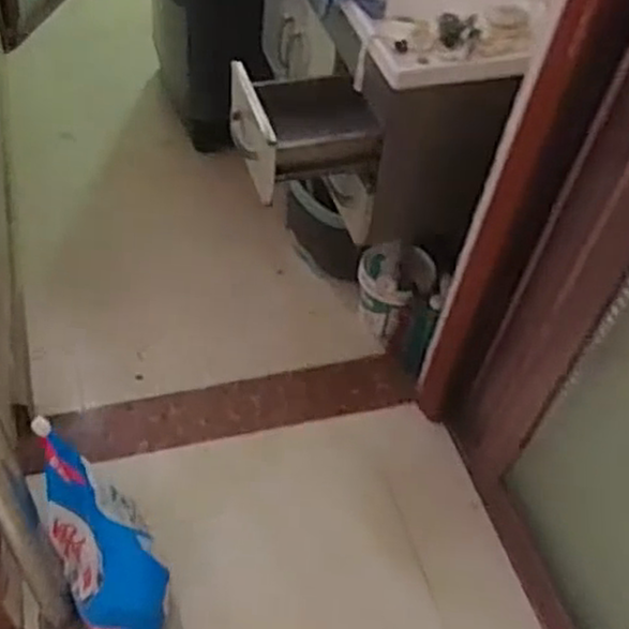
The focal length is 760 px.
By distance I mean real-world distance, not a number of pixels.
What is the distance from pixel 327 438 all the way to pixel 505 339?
43.0 centimetres

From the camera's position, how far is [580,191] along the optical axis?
1.150 metres

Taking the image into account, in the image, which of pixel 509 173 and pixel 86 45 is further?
pixel 86 45

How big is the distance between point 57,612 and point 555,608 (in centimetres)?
86.2

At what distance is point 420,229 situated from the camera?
5.575ft

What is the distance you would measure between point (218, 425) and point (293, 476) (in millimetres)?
200

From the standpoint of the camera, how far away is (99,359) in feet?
6.029

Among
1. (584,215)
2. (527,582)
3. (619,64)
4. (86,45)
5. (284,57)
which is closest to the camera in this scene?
(619,64)

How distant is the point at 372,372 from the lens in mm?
1760

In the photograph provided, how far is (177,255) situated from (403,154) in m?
0.674

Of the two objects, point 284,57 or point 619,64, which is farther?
point 284,57

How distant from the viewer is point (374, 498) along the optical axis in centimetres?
157.5

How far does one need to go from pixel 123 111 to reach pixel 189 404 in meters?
1.153

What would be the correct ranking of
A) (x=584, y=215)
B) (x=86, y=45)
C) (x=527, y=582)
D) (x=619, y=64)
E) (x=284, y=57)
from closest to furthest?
(x=619, y=64), (x=584, y=215), (x=527, y=582), (x=284, y=57), (x=86, y=45)

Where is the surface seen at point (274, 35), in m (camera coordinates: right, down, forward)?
(-0.103, -0.679, 1.844)

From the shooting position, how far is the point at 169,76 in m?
2.182

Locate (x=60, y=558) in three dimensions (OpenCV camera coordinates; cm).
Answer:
(-42.9, 40.9, 125.0)

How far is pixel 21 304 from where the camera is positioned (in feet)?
6.010

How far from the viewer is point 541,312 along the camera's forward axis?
1.297 metres

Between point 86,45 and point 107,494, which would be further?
point 86,45

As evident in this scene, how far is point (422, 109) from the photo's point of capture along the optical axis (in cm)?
155.9

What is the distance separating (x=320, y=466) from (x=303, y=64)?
864mm

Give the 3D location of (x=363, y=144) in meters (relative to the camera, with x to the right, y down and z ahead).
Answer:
(0.076, -0.286, 1.290)
